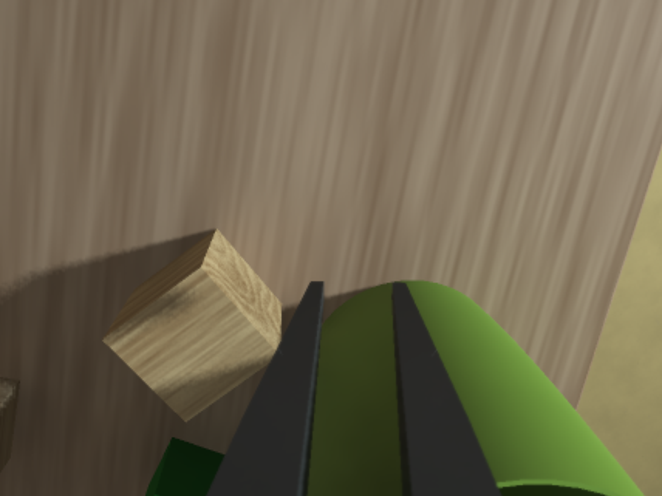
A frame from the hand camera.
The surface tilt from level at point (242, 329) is 1°.
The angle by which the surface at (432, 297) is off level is 85°.
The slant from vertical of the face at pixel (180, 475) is 0°.
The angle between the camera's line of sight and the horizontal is 70°.
